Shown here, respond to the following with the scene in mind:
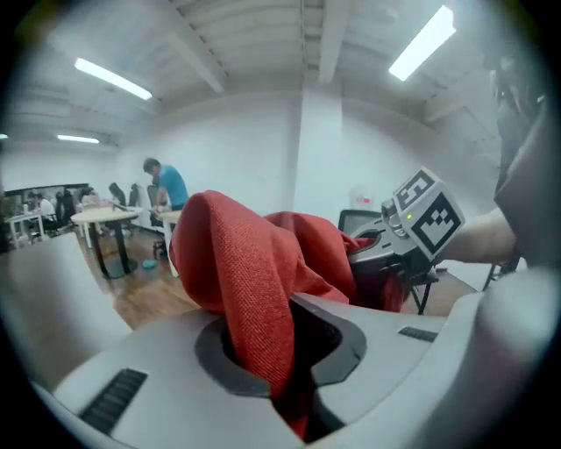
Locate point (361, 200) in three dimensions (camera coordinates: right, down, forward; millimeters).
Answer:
(1009, -287, 1504)

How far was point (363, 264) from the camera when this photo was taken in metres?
0.182

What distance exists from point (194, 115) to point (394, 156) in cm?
341.7

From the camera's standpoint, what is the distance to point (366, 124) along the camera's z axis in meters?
1.437

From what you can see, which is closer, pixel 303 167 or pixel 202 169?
pixel 303 167

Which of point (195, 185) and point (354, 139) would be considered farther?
point (195, 185)

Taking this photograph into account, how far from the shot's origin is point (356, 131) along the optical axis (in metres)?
1.494

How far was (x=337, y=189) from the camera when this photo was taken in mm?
1715

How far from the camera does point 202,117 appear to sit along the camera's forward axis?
5.733ft

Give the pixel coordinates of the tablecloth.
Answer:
(255, 288)

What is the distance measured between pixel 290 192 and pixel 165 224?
161.3 centimetres

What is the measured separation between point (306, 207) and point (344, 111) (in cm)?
152.0

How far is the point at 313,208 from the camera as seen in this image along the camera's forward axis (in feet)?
5.349

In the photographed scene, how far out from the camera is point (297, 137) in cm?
165.9

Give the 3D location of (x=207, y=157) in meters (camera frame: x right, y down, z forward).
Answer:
(-1.236, -1.100, 1.908)

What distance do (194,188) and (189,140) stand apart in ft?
2.947

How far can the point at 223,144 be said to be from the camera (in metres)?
1.822

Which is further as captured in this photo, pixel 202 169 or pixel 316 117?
pixel 202 169
